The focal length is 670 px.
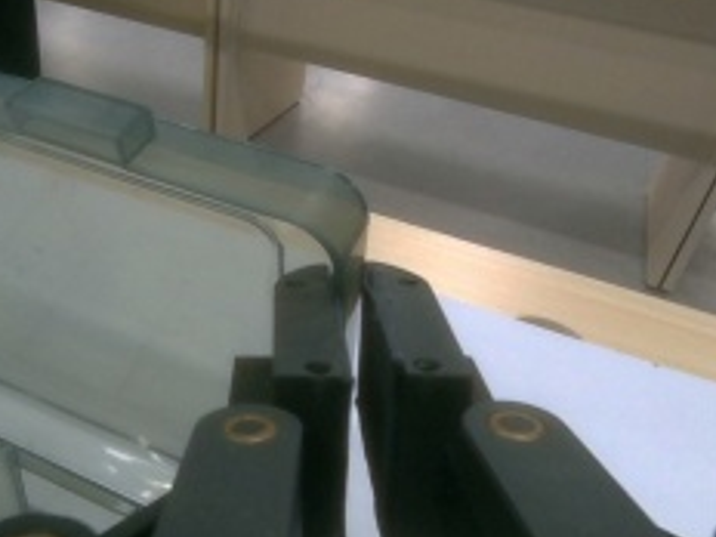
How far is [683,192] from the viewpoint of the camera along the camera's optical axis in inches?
64.54

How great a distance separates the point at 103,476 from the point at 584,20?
1.486 meters

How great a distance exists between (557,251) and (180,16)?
1.141 meters

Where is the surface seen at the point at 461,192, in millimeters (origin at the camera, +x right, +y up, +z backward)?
(292, 218, -1985)

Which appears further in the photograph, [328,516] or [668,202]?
[668,202]

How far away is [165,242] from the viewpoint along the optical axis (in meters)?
0.126

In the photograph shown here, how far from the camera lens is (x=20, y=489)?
195mm

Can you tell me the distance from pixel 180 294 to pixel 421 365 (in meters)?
0.074

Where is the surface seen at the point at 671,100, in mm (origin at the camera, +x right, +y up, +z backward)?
(652, 353, -1488)

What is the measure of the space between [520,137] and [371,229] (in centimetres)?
206.1

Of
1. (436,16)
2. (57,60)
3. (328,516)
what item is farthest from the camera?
(57,60)

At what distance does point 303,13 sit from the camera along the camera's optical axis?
161.8cm

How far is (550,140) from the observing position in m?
2.400

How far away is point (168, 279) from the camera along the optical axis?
5.35 inches

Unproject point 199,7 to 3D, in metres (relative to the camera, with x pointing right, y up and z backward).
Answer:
(-0.400, 0.654, -1.654)

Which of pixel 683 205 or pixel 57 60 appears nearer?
pixel 683 205

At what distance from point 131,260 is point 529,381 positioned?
22.8 cm

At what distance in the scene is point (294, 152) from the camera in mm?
2020

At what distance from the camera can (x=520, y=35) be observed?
1.507 meters

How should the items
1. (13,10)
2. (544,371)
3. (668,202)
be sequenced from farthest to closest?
(668,202)
(13,10)
(544,371)

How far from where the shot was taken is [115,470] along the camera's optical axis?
7.53 inches

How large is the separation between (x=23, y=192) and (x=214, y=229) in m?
0.053
